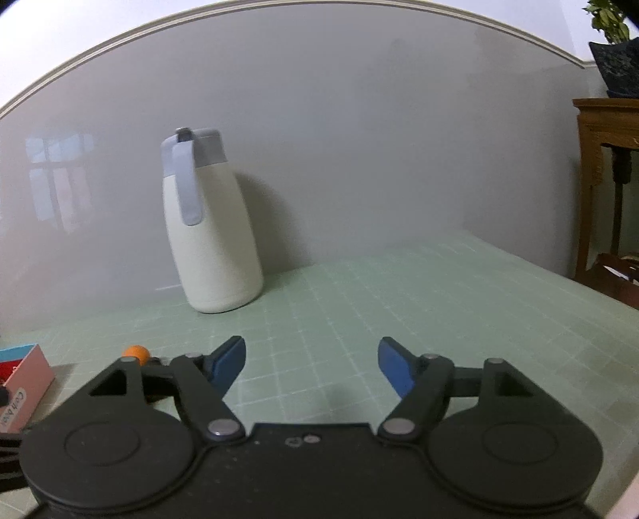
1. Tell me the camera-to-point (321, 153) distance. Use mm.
The camera is 503 mm from point (321, 153).
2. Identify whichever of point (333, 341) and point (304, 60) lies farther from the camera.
Point (304, 60) is the more distant one.
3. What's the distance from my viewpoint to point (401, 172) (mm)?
It's about 539 mm away.
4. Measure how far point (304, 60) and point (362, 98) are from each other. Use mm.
approx 130 mm
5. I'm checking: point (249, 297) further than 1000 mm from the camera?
No.
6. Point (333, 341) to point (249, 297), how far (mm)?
They're about 172 mm apart.
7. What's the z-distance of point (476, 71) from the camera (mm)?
Depth: 491 mm.
